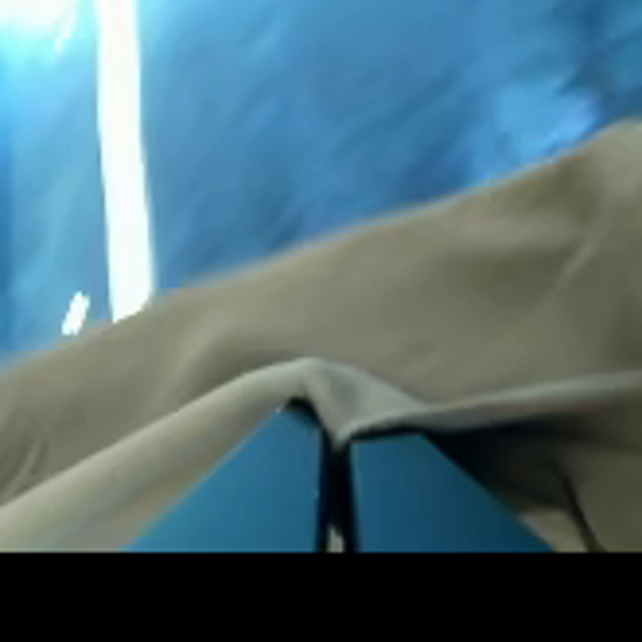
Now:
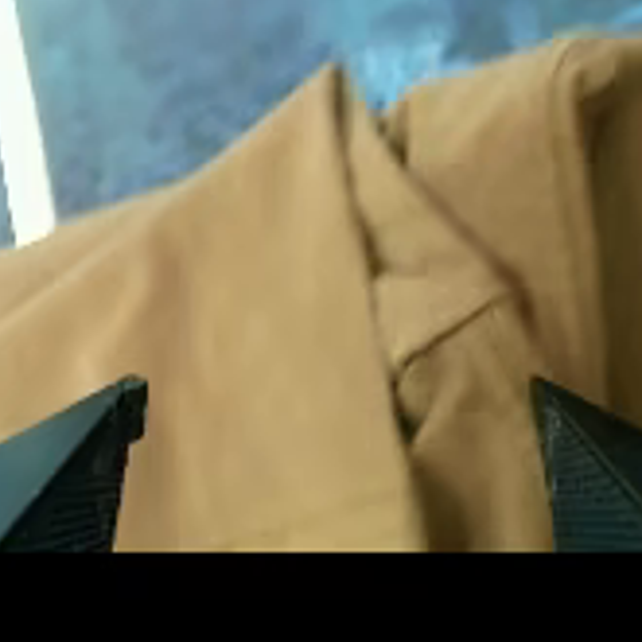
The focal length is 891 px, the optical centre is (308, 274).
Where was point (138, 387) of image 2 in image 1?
on the gripper
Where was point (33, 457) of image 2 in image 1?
on the gripper
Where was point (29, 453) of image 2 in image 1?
on the gripper
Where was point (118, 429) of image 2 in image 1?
on the gripper
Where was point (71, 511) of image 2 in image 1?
on the gripper
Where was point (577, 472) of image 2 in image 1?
on the gripper
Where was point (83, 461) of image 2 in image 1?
on the gripper
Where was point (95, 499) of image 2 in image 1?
on the gripper
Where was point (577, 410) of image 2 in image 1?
on the gripper
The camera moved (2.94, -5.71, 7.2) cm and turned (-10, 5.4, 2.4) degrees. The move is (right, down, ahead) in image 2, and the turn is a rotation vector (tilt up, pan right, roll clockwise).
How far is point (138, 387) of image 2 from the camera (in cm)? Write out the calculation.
Same point in image 1: it moves with the camera, so can't triangulate
Depth ~ 16.0 cm
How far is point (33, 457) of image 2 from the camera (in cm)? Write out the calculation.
Same point in image 1: it moves with the camera, so can't triangulate
Depth ~ 12.5 cm
